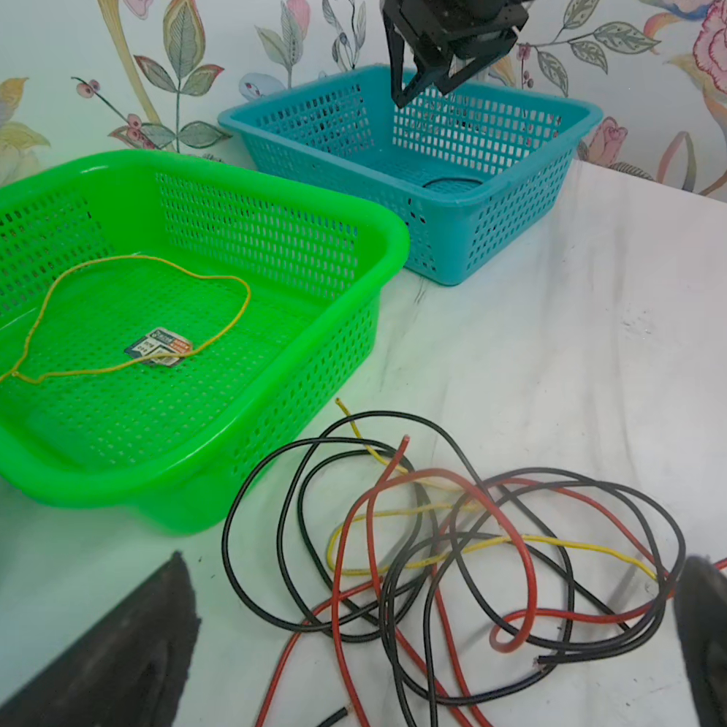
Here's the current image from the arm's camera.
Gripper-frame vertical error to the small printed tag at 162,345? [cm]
Move 11.8 cm down.

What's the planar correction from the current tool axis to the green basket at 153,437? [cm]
You'd move 19.3 cm left and 13.6 cm down.

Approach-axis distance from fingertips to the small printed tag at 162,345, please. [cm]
I'd say 28.3 cm.

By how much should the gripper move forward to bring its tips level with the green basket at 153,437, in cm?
Looks like 20.0 cm.

